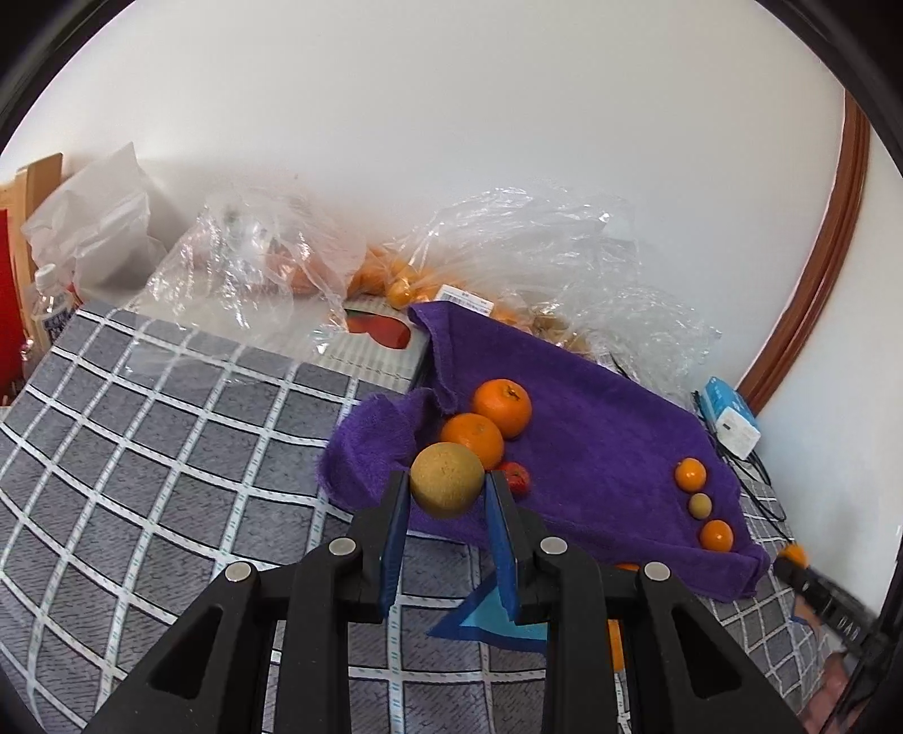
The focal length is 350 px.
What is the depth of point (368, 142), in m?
0.324
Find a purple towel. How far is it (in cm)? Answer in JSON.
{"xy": [603, 444], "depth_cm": 28.4}
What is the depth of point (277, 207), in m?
0.258
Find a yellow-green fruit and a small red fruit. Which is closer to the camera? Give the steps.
Yellow-green fruit: at (446, 472), depth: about 11.2 cm
Small red fruit: at (518, 477), depth: about 19.7 cm
Comparison: 11.2 < 19.7
Closer to the camera: yellow-green fruit
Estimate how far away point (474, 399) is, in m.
0.237
